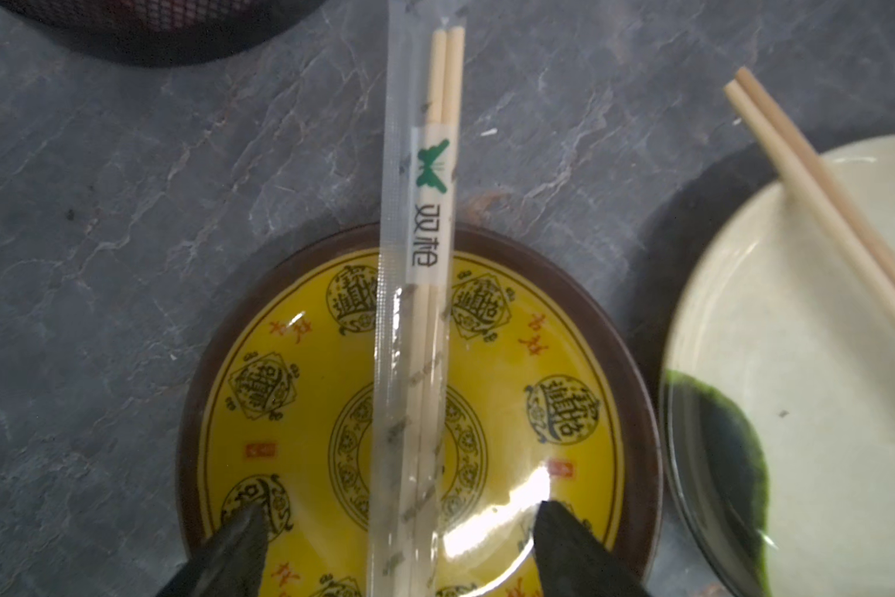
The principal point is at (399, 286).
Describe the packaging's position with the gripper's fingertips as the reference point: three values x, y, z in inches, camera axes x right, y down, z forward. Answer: [0.2, -0.2, 0.8]
